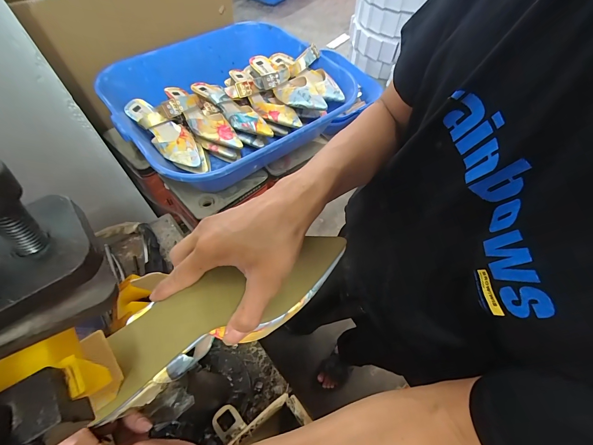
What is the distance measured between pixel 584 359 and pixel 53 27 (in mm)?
1343

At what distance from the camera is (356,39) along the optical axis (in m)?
1.891

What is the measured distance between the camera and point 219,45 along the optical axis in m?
0.876

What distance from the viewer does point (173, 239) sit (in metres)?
0.653

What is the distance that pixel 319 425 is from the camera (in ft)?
0.930

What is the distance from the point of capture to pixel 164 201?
92.5 cm

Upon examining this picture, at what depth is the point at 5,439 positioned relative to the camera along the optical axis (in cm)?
12.1

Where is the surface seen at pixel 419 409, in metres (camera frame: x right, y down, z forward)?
(0.115, 0.175, 0.269)

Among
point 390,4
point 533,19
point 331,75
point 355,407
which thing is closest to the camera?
point 533,19

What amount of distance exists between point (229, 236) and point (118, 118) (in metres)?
0.621

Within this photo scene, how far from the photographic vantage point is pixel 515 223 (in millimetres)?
199

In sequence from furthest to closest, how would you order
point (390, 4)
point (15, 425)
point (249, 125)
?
point (390, 4) > point (249, 125) > point (15, 425)

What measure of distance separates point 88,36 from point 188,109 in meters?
0.549

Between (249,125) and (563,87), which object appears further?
(249,125)

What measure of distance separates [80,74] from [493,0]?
137.7cm

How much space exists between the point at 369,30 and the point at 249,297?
2082 millimetres

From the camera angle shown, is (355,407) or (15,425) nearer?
(15,425)

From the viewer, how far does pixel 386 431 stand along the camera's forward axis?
0.855 feet

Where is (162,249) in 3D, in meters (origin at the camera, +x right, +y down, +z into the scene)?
(-0.293, 0.058, 0.629)

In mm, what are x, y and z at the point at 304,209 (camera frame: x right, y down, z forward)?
(7, -11, 250)

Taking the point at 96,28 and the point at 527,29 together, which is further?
the point at 96,28

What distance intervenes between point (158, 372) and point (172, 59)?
2.837 ft

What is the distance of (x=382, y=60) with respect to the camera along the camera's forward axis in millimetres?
1916
